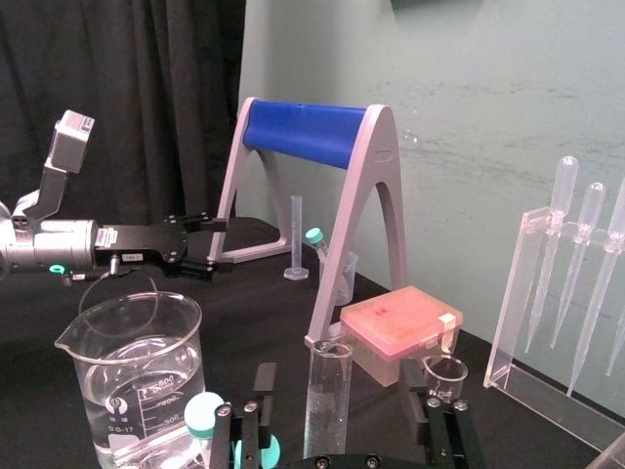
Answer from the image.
Give the depth of the tube seen at (327, 396) relative to the camera. In cm, please. Leave out the unit.
17.3
Give the depth of the point at (274, 299) relative to the camera. In cm, please. Leave out the unit.
56.2
Give the depth of the point at (32, 154) relative to the camera. In cm, please. Leave out the unit.
107.2
